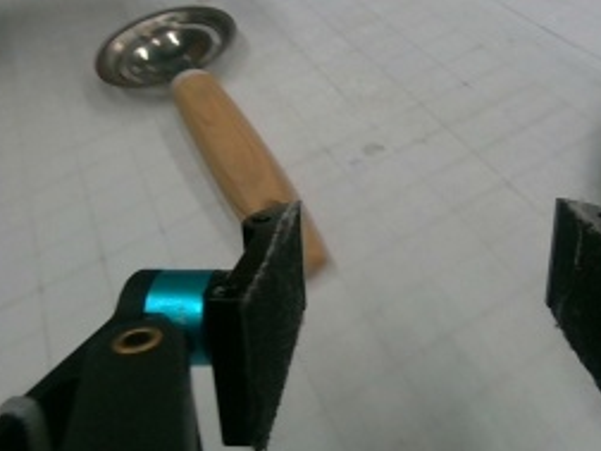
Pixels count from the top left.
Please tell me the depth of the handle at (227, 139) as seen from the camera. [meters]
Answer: roughly 0.208 meters
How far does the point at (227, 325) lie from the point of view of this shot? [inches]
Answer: roughly 2.8 inches
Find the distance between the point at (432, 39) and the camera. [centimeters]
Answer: roughly 25.2 centimeters
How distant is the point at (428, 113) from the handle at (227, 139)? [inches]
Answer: roughly 3.3 inches
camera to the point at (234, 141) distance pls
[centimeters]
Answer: roughly 20.7 centimeters
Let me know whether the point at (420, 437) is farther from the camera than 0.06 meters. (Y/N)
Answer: Y
